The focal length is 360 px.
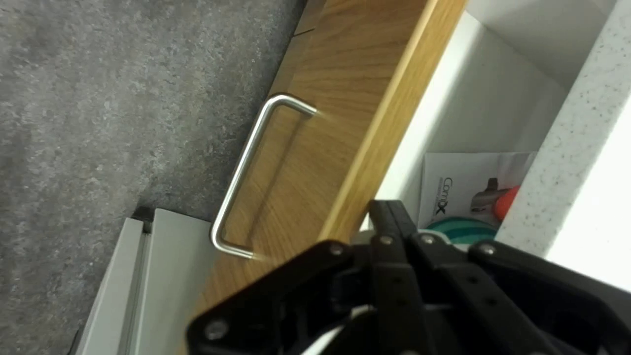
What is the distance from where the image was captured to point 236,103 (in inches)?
36.81

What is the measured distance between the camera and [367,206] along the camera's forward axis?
173 millimetres

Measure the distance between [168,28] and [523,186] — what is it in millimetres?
877

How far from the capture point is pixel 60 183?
87.4 centimetres

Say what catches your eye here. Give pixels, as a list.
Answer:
- printed white sheet (458,172)

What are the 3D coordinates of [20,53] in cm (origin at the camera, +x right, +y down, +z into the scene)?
(-64.1, -26.9, 78.4)

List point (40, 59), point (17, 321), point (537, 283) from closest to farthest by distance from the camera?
point (537, 283) → point (40, 59) → point (17, 321)

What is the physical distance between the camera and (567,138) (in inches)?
7.14

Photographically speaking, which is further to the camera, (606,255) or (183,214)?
(183,214)

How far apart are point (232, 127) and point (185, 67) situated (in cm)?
18.2

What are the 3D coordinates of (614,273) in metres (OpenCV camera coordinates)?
(0.155, 0.050, 0.188)

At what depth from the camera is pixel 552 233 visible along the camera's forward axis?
6.81 inches

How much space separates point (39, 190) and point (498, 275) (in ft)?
3.414

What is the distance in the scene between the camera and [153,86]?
34.35 inches

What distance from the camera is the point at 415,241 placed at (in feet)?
0.416

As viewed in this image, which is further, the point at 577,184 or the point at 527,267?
the point at 577,184

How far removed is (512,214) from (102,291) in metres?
0.613

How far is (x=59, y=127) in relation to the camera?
842 millimetres
